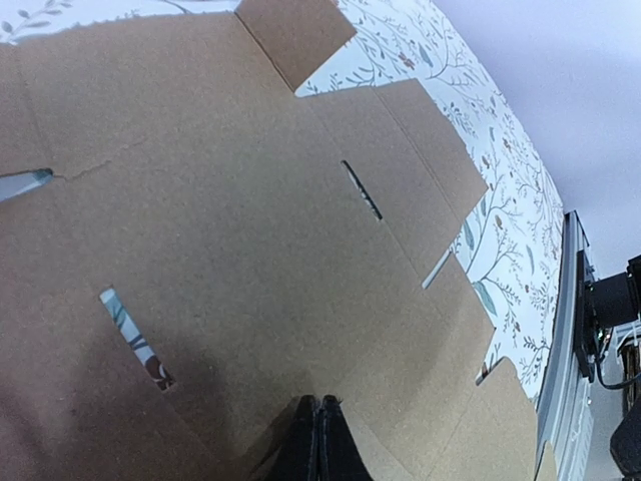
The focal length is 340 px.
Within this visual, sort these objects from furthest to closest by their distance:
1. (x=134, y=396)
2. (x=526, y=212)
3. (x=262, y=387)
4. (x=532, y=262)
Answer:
(x=526, y=212), (x=532, y=262), (x=262, y=387), (x=134, y=396)

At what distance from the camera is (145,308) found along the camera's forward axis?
0.081 meters

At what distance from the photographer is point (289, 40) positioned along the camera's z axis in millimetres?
132

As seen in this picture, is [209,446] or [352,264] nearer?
[209,446]

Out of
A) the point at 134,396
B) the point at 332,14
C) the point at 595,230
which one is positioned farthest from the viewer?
the point at 595,230

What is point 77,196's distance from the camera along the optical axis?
7.8 cm

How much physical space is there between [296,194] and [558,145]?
50.5 cm

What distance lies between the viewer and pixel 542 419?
19.0 cm

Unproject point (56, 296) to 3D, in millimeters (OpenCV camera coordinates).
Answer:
(-65, 15, 67)

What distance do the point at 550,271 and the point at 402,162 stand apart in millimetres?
223

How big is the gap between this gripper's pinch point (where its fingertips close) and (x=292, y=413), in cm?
0.8

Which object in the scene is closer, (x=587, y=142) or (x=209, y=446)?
(x=209, y=446)

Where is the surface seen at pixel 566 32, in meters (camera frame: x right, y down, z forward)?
(0.363, -0.295, 0.346)

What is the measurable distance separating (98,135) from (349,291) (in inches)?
3.93

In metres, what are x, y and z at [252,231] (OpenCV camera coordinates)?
(-0.021, -0.001, 0.108)

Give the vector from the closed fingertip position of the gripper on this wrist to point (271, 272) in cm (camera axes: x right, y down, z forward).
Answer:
(-1.5, -4.1, 1.5)

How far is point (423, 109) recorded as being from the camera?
0.717 feet

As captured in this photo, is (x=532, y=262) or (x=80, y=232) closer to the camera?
(x=80, y=232)

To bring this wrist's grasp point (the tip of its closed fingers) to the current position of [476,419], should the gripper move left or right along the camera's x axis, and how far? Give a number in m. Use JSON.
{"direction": "right", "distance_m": 0.079}

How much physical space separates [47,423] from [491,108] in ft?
1.413

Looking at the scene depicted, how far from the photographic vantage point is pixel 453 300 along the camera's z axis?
0.161 m

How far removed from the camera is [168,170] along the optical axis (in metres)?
0.097

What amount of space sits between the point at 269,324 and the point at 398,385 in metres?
0.059

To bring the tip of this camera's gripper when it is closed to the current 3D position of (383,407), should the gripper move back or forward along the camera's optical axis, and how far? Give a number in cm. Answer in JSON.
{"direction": "forward", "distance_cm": 2.0}

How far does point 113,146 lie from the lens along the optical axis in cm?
8.9

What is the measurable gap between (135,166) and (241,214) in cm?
3.7

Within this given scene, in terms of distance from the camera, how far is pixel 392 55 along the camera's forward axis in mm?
226
